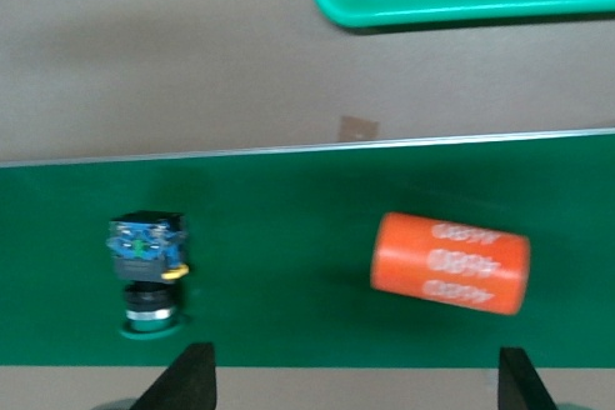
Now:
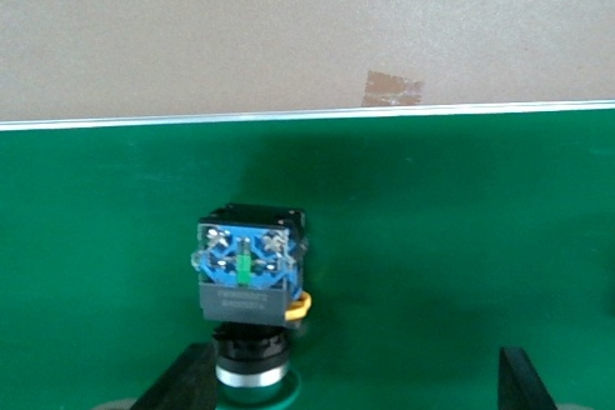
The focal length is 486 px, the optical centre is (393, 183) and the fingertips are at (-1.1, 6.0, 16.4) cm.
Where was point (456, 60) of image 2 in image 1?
[400, 106]
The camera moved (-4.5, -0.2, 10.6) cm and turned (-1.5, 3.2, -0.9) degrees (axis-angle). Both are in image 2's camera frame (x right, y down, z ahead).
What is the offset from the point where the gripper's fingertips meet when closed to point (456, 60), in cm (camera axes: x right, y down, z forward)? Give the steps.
Same point in image 1: (400, 106)
Lens distortion: small
With the camera's turn undone = (400, 106) rotated by (1.5, -3.2, 0.9) degrees = (374, 93)
Parallax in x = 374 − 456 = -82 px
Pixels from centre = 374 − 393 = -19 px
Depth = (focal length × move right − pixels from centre × move ahead) / parallax = (486 × (-4.5) − (-19) × 10.6) / (-82) = (-2187 − (-201.4)) / (-82) = -1985.6 / (-82) = 24.2 cm
Right of the camera = (x − centre x) × depth / focal length = (456 − 393) × 24.2 / 486 = 3.1 cm
Down from the camera = (y − centre y) × depth / focal length = (60 − 183) × 24.2 / 486 = -6.1 cm
From the fingertips = (right, down, depth) − fingertips = (3.1, -6.1, 24.2) − (-1.1, 6.0, 16.4) = (4.2, -12.1, 7.8) cm
Between the fingers? no
